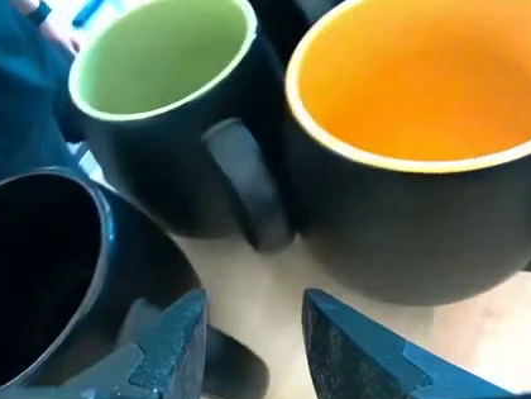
Prompt: Would it be a mistake to describe the yellow-lined mug @ [448, 90] as being to the right of the black mug @ [176, 74] in this photo? Format: JSON
Response: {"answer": "no"}

Prompt: Would the black mug @ [176, 74] have to move leftward in the image to sit directly above or below the yellow-lined mug @ [448, 90]? Format: JSON
Response: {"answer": "no"}

